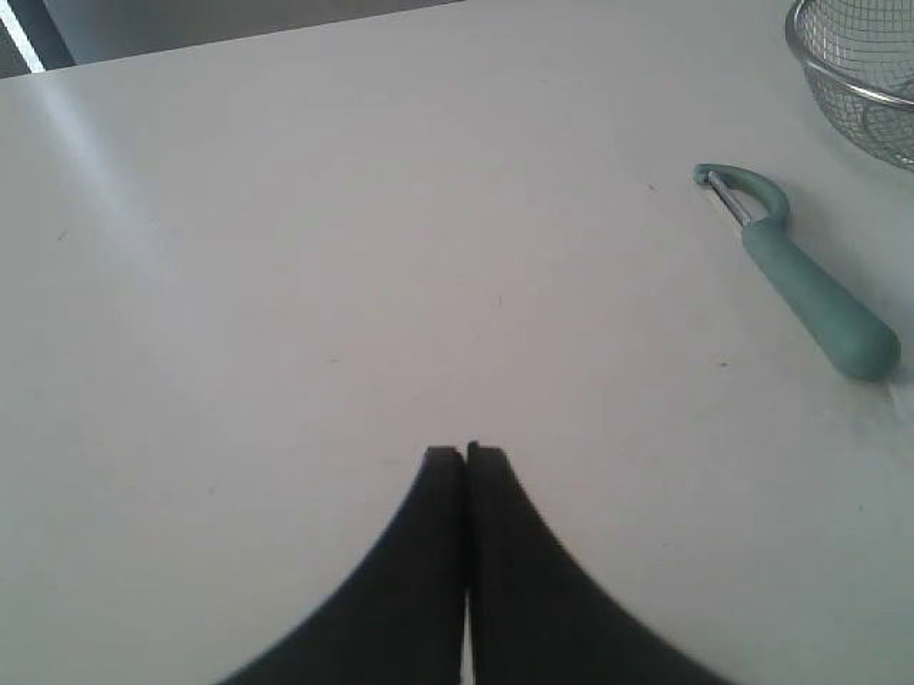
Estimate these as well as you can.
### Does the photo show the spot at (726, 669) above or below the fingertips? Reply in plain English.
In the photo, the spot at (726, 669) is below the fingertips.

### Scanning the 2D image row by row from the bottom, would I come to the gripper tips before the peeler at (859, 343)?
Yes.

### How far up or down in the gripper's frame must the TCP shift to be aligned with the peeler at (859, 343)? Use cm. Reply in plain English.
For the arm to point straight at the peeler at (859, 343), its up/down shift in the tool frame is 3.6 cm down.

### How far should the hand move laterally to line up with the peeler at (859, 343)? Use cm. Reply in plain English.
The arm's lateral step to align the jaws with the peeler at (859, 343) is 15.5 cm to the right.

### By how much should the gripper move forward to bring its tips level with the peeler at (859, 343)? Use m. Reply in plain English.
The approach-axis offset between the TCP and the peeler at (859, 343) is 0.152 m.

